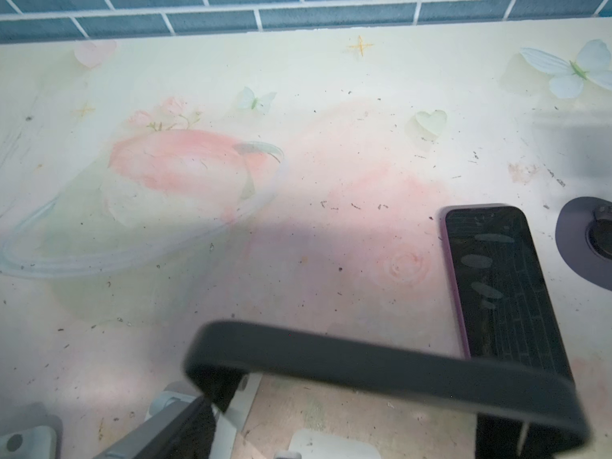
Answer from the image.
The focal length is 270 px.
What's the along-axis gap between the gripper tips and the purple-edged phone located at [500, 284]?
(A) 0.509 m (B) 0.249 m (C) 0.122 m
C
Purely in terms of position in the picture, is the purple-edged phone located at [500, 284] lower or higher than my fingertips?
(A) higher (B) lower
A
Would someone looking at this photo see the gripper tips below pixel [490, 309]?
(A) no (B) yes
B
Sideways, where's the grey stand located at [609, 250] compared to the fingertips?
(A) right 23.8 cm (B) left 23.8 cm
A
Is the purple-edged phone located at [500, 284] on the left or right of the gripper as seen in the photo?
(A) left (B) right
B
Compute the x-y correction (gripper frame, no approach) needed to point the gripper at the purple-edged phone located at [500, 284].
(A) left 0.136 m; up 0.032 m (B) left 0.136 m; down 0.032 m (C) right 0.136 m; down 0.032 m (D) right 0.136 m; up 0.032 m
C
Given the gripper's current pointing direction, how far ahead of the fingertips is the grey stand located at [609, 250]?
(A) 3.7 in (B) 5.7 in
B
